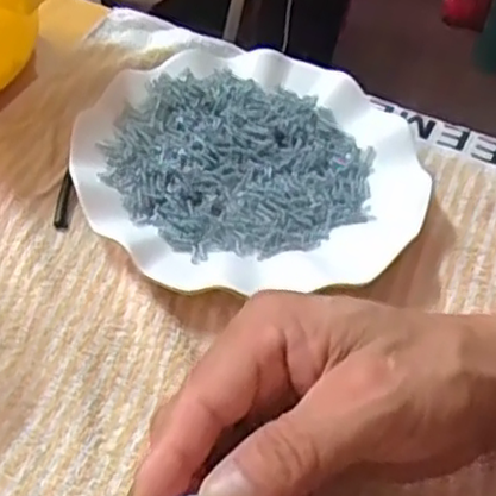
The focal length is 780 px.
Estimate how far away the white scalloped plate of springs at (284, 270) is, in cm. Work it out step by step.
Endpoints: (69, 172), (429, 174)
True size ≈ 19.6 cm
Size in the image = √((429 − 69)² + (174 − 172)²) = 360 px
Depth = focal length × true size / size in the image = 780 × 19.6 / 360 = 42.5 cm
